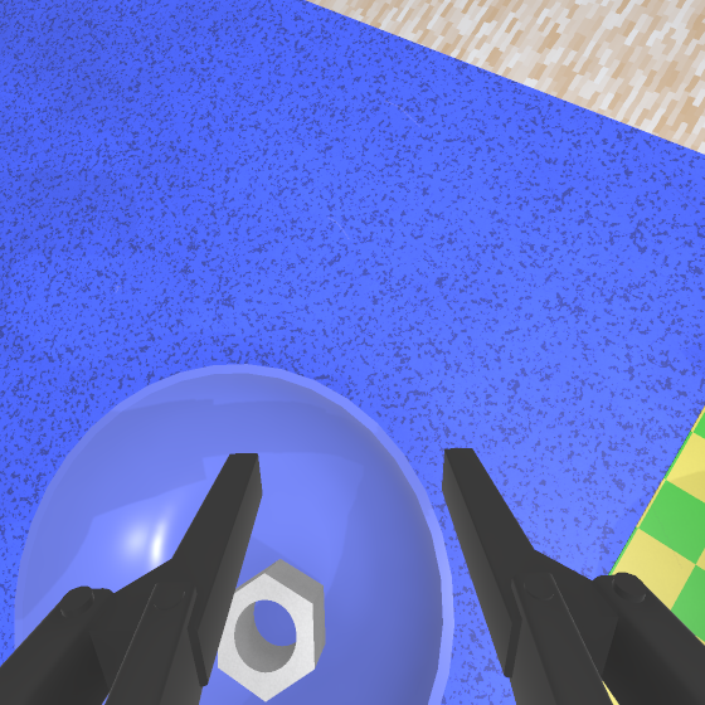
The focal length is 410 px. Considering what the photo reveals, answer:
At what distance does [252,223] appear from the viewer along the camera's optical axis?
189mm

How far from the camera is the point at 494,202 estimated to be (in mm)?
174

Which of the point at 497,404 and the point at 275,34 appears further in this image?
the point at 275,34

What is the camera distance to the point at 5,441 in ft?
0.607

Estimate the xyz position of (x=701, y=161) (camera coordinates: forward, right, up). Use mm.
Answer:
(165, 140, 77)

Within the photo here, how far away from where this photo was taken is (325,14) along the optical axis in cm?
20.7

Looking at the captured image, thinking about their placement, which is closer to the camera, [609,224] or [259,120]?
[609,224]

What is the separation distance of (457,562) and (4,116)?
0.316m

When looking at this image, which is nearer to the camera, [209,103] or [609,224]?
[609,224]

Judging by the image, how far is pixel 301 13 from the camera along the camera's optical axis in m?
0.210

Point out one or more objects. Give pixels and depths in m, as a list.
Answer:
- nut [257, 652]: 0.139 m
- bowl [305, 520]: 0.155 m

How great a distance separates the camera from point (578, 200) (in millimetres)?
169

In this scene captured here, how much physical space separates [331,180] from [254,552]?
16.0cm

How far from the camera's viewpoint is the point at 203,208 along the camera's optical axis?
195 millimetres

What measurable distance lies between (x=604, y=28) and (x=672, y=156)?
1242mm

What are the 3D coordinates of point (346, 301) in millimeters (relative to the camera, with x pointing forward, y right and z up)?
(175, -2, 22)

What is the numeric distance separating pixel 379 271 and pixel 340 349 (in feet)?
0.123

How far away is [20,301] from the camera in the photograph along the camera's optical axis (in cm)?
19.9
